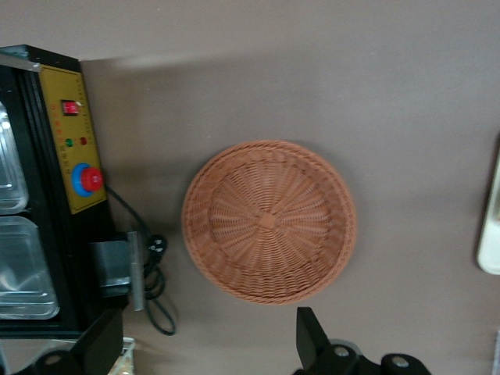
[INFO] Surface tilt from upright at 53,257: 89 degrees
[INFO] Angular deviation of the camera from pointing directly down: 15 degrees
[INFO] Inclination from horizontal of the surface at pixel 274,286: 48 degrees
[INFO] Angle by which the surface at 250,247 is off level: 1 degree
